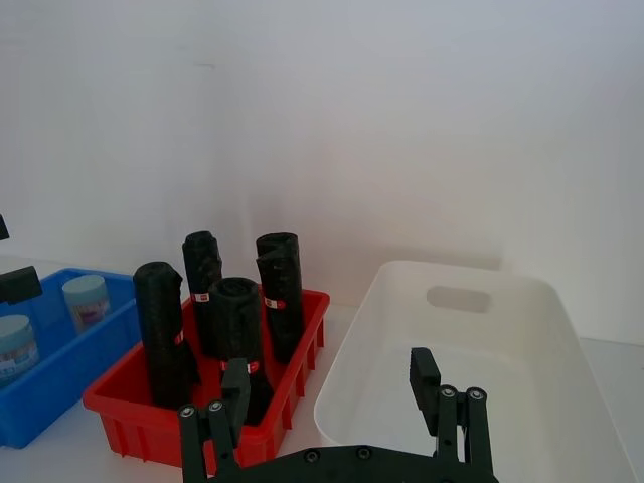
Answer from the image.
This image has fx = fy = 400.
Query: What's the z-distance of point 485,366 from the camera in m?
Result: 0.472 m
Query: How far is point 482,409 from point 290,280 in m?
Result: 0.319 m
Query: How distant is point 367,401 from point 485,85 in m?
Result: 0.384 m
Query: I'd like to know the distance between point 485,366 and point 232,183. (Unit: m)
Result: 0.427 m
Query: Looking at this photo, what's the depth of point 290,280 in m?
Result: 0.444 m
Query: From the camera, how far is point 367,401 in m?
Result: 0.426 m
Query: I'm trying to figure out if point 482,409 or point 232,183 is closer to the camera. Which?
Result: point 482,409
